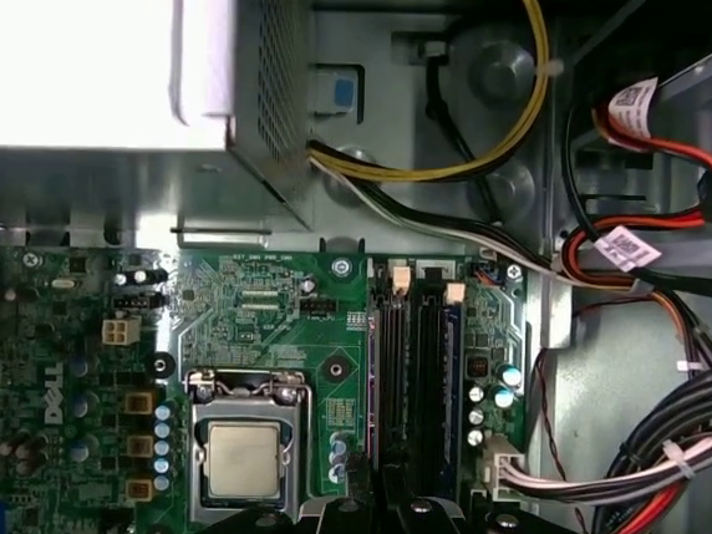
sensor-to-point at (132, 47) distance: 7cm
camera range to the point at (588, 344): 22cm
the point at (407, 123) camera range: 22cm
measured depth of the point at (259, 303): 21cm
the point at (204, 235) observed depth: 21cm
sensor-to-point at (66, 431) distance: 21cm
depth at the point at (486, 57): 22cm
